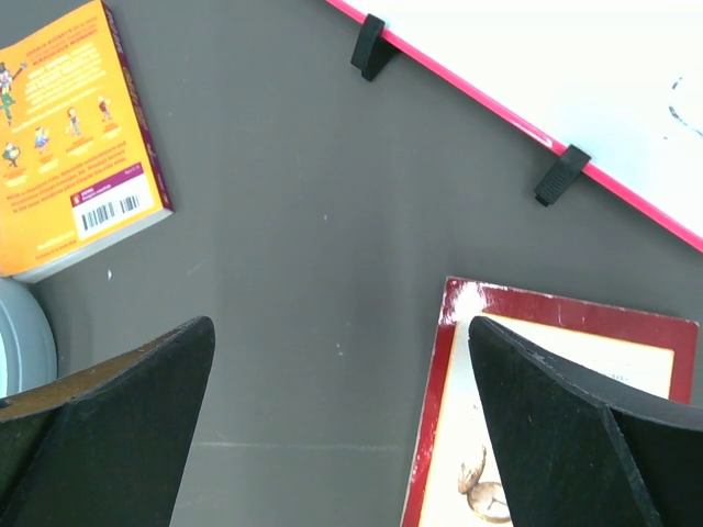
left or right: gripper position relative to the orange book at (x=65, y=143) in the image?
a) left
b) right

b)

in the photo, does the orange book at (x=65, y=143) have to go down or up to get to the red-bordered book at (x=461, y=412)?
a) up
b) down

b)

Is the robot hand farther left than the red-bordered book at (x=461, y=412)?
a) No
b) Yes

b)

